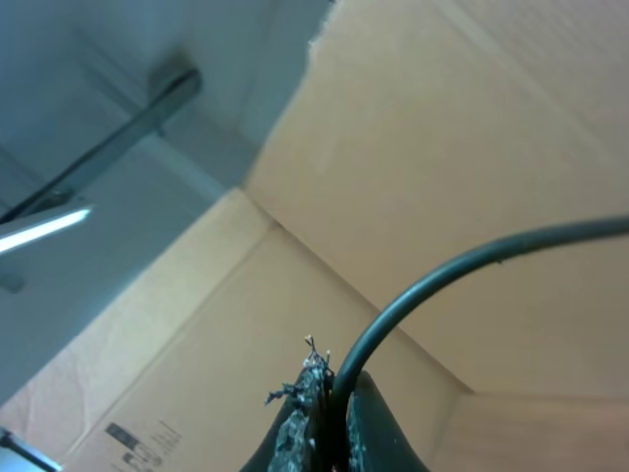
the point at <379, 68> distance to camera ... 489 millimeters
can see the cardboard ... Yes
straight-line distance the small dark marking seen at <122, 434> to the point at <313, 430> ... 932 millimeters
